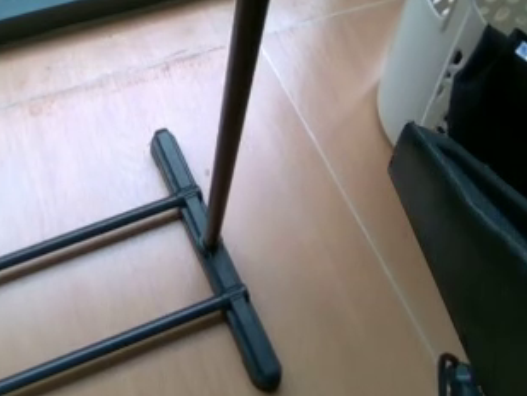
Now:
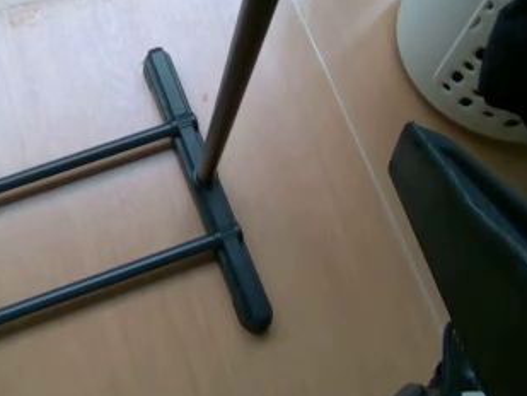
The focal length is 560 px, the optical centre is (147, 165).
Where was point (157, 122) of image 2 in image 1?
[165, 194]
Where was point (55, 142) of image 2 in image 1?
[71, 216]
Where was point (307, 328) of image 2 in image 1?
[317, 385]
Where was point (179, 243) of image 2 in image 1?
[189, 305]
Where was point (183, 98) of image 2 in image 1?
[187, 171]
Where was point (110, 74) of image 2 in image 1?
[120, 154]
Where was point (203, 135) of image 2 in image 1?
[206, 199]
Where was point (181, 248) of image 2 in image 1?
[191, 309]
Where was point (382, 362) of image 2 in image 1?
out of view
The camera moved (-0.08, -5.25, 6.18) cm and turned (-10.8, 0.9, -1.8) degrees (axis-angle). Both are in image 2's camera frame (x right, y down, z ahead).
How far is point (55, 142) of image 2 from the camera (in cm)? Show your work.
Match in image 1: (71, 216)
Lens distortion: small
With the camera's turn undone = (71, 216) rotated by (10.8, -0.9, 1.8) degrees = (62, 108)
Shift in y = 108 - 142 = -34 px
Pixels from centre = 108 - 165 = -57 px
Depth = (focal length * move down - pixels from centre * move ahead) / shift = (560 * (-5.25) - (-57) * 6.18) / (-34) = (-2940 - (-352.26)) / (-34) = -2587.74 / (-34) = 76.1 cm
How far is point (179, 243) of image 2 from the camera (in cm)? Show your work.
Match in image 1: (189, 305)
Lens distortion: small
With the camera's turn undone = (189, 305) rotated by (10.8, -0.9, 1.8) degrees = (176, 198)
Shift in y = 198 - 243 = -45 px
Pixels from centre = 198 - 165 = 33 px
Depth = (focal length * move down - pixels from centre * move ahead) / shift = (560 * (-5.25) - 33 * 6.18) / (-45) = (-2940 - 203.94) / (-45) = -3143.94 / (-45) = 69.9 cm
